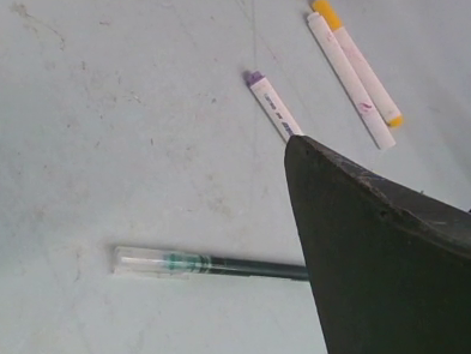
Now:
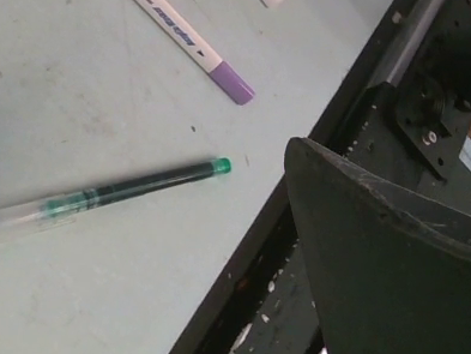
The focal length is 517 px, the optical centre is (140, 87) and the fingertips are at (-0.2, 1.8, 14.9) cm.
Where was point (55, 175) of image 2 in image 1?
[178, 236]
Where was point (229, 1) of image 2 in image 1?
[346, 135]
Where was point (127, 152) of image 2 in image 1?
[240, 236]
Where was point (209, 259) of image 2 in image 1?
out of view
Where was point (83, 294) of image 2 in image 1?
[182, 347]
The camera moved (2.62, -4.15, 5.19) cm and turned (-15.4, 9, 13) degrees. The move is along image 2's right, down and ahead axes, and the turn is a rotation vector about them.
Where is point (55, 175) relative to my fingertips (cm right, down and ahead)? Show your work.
In image 1: (178, 236)
Lens distortion: small
Without the rotation = (178, 236) rotated by (15.4, -9, -13) degrees = (113, 91)
Shift in y = 91 - 175 = -84 px
Pixels from centre = 91 - 87 = 4 px
Depth = (focal length * move down - pixels from centre * move ahead) / shift = (517 * (-4.15) - 4 * 5.19) / (-84) = (-2145.55 - 20.76) / (-84) = -2166.31 / (-84) = 25.8 cm
Right of the camera = (x - centre x) * depth / focal length = (55 - 140) * 25.8 / 517 = -4.2 cm
Down from the camera = (y - centre y) * depth / focal length = (175 - 87) * 25.8 / 517 = 4.4 cm
Offset = (right, down, depth) - fingertips = (-4.2, 4.4, 25.8) - (-0.2, 1.8, 14.9) = (-4.0, 2.6, 10.9) cm
Between the fingers? no
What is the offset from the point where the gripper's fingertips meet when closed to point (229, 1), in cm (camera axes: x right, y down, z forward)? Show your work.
In image 1: (346, 135)
Lens distortion: small
Without the rotation = (346, 135) rotated by (15.4, -9, -13) degrees = (250, -41)
Shift in y = -41 - 1 = -42 px
Pixels from centre = -41 - 87 = -128 px
Depth = (focal length * move down - pixels from centre * move ahead) / shift = (517 * (-4.15) - (-128) * 5.19) / (-42) = (-2145.55 - (-664.32)) / (-42) = -1481.23 / (-42) = 35.3 cm
Right of the camera = (x - centre x) * depth / focal length = (229 - 140) * 35.3 / 517 = 6.1 cm
Down from the camera = (y - centre y) * depth / focal length = (1 - 87) * 35.3 / 517 = -5.9 cm
Offset = (right, down, depth) - fingertips = (6.1, -5.9, 35.3) - (-0.2, 1.8, 14.9) = (6.3, -7.7, 20.4) cm
Between the fingers? no
